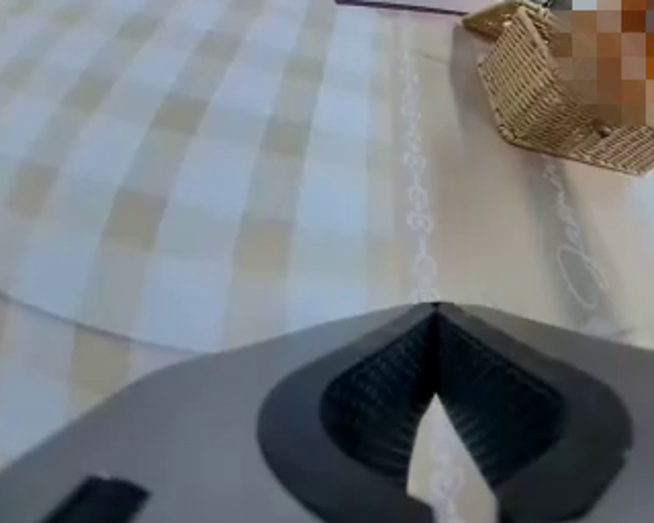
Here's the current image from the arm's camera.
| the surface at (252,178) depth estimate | 18.6 cm |
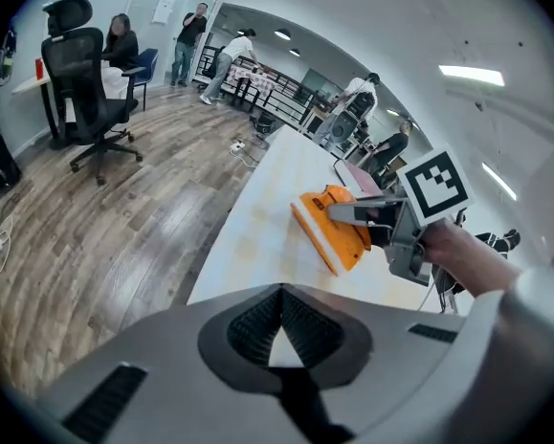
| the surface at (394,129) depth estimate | 323.2 cm |
